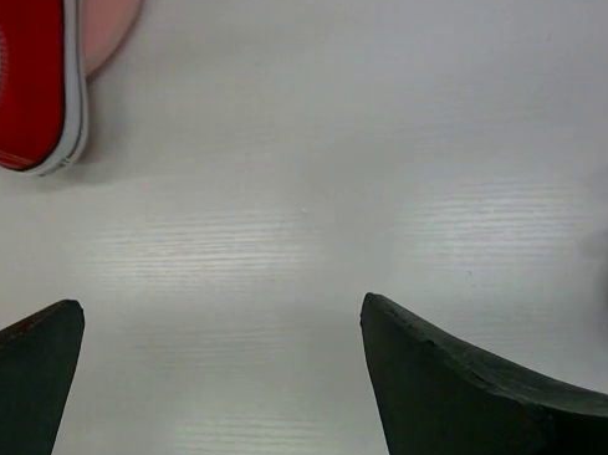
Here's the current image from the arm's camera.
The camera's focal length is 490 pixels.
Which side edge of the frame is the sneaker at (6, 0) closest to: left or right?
left
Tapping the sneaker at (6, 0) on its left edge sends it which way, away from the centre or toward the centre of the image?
toward the centre
